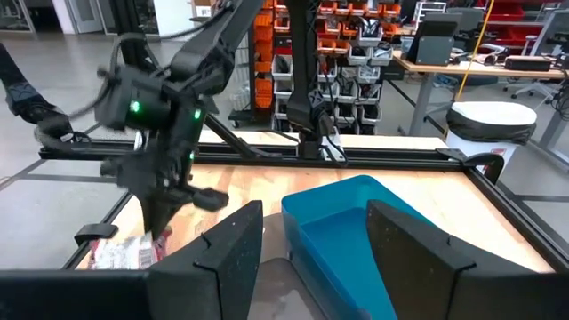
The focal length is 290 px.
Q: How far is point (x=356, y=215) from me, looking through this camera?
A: 529 mm
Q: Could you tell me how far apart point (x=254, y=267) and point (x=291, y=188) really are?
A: 509 mm
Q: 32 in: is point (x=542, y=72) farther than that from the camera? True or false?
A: true
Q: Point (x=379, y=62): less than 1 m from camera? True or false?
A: false
